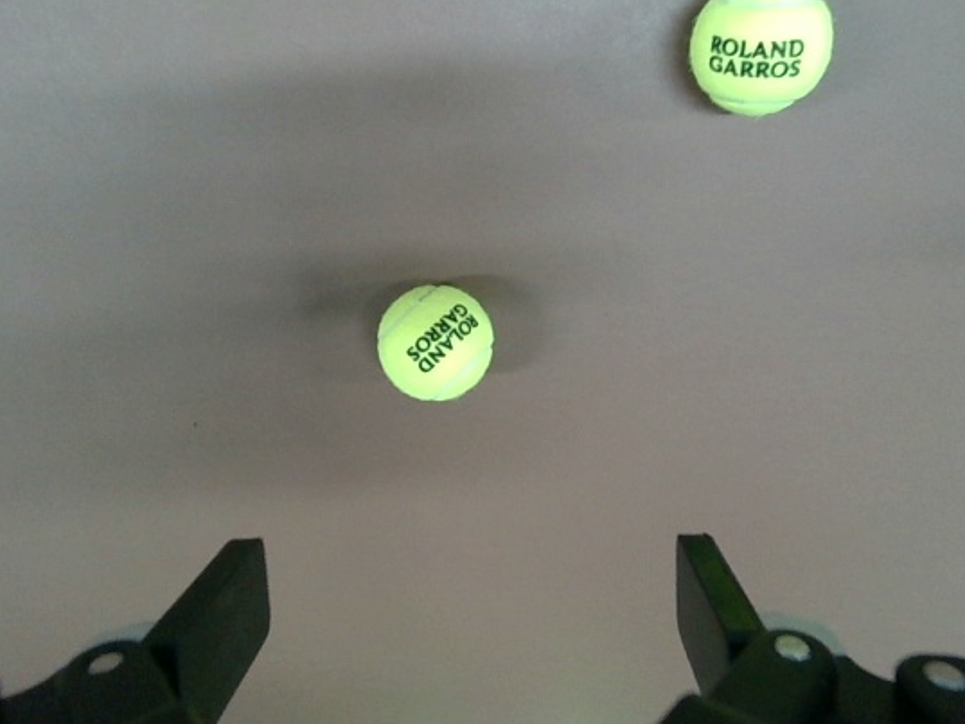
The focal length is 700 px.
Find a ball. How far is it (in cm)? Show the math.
Position in the image: (762, 33)
Edges: (690, 44), (831, 44)
Size in pixels = 831 - 690 = 141 px
Real size ≈ 6.5 cm
Distance from the camera = focal length * real size / size in pixels = 700 * 6.5 / 141 = 32.3 cm
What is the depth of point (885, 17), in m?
0.375
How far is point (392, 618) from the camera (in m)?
0.537
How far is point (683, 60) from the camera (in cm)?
38.4
